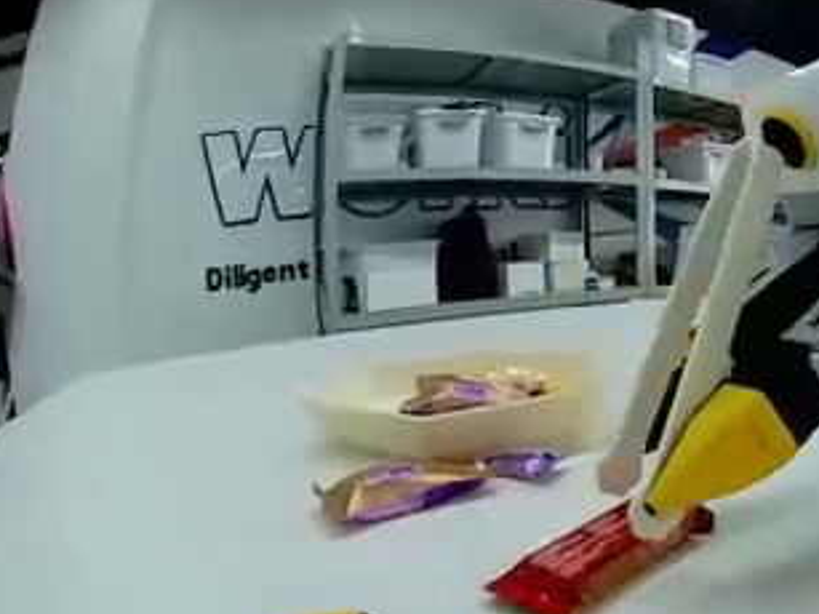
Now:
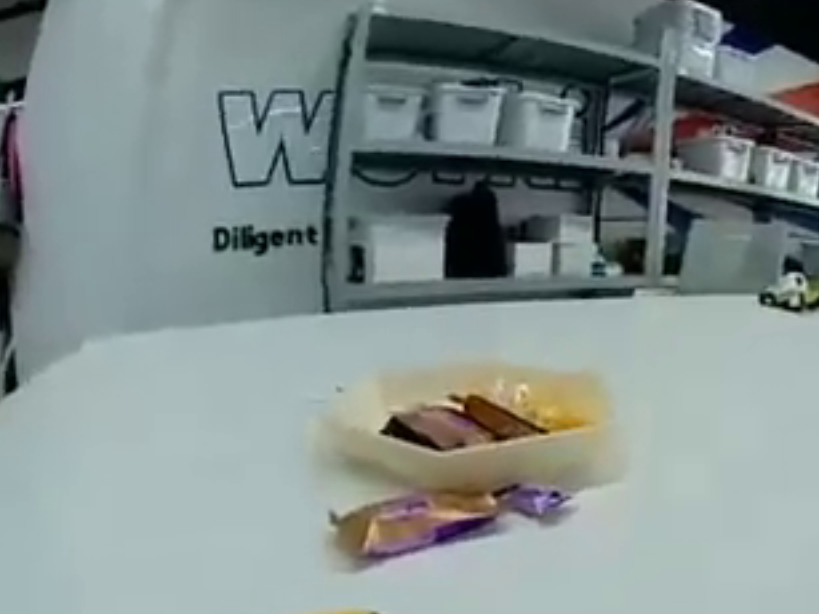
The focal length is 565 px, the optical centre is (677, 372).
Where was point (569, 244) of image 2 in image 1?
[560, 261]
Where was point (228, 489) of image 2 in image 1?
[216, 481]
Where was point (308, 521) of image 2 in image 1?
[293, 500]
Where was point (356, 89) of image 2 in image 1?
[337, 121]
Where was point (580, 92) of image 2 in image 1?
[560, 109]
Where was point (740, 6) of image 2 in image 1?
[710, 12]
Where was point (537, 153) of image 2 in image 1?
[521, 171]
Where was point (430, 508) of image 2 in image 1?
[416, 472]
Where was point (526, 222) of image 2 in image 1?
[516, 242]
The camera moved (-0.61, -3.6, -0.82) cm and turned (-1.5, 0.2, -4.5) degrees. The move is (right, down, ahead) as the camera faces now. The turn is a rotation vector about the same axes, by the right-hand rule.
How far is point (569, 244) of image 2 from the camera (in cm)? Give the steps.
In image 1: (560, 261)
Lens distortion: small
Corrected for the turn = (560, 261) rotated by (1.5, -0.2, 4.5) degrees = (567, 236)
Shift in y = 236 - 244 = -8 px, too small to triangulate
Depth by eye ~ 273.2 cm
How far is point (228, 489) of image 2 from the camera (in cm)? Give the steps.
In image 1: (216, 481)
Lens distortion: too large to triangulate
Depth by eye ~ 26.3 cm
